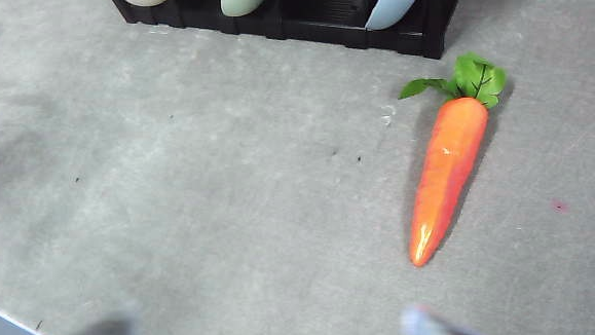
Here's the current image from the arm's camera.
[INFO] gripper-frame up/down to the rack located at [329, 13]: up: 0.11m
[INFO] TCP to the carrot along tool axis: 0.29m
[INFO] Hand cam up/down from the tool axis for the carrot: up
[INFO] lateral move to align with the carrot: right: 0.17m
[INFO] the rack offset from gripper (L/R): right: 0.06m
[INFO] fingertips to the rack along approach axis: 0.42m
